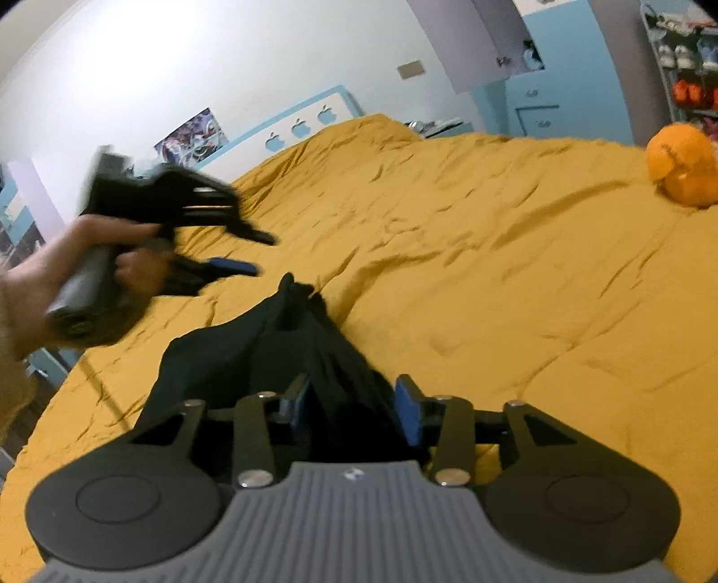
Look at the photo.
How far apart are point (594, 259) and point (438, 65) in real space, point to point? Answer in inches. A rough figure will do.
77 in
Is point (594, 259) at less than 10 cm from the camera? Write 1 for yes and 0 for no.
0
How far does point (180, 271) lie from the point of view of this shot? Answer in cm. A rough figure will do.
25 cm
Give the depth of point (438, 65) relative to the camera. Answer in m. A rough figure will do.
1.59 m
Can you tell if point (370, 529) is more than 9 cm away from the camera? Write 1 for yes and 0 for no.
0
